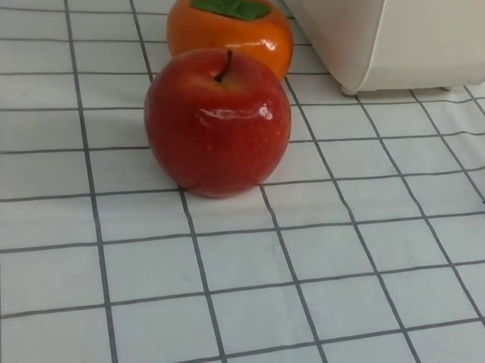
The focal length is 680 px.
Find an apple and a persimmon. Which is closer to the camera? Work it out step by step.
Apple: at (218, 123), depth ≈ 35.4 cm
Persimmon: at (231, 23), depth ≈ 42.8 cm
Comparison: 35.4 < 42.8
Closer: apple
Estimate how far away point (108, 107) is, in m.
0.440
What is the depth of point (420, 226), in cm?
41.9
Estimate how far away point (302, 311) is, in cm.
35.3
